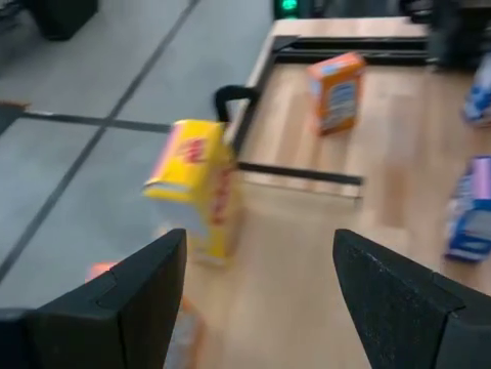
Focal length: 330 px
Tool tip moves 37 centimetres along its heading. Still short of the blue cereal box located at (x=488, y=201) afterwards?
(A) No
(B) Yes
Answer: A
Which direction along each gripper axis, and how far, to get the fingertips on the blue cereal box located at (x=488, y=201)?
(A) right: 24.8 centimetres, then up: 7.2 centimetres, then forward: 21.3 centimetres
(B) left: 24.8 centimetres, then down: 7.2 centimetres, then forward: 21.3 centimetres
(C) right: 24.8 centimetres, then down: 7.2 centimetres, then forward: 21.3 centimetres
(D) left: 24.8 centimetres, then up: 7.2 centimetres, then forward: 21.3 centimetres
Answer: C
